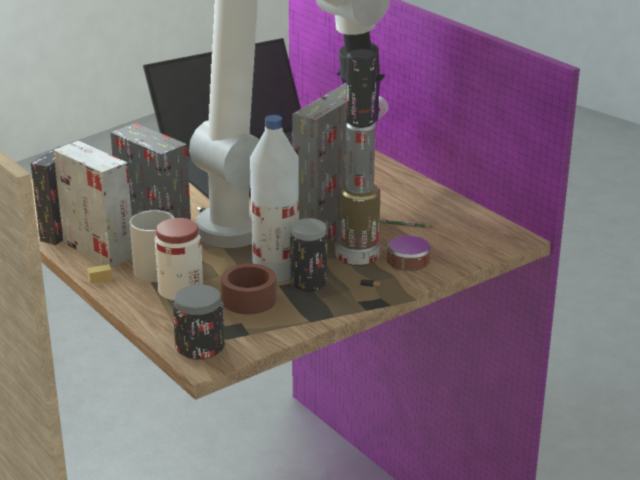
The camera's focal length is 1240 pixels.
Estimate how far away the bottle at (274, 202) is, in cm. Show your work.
Real size ≈ 29.7 cm
Edges: (274, 115), (274, 271)
Apparent size = 271 − 115 = 156 px
Depth = focal length × real size / apparent size = 1240 × 29.7 / 156 = 236.1 cm
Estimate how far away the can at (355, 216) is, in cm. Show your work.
Real size ≈ 7.2 cm
Edges: (341, 216), (379, 216)
Apparent size = 379 − 341 = 38 px
Depth = focal length × real size / apparent size = 1240 × 7.2 / 38 = 234.9 cm
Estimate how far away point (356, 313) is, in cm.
221.6
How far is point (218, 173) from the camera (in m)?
2.355
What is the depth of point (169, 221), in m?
2.238
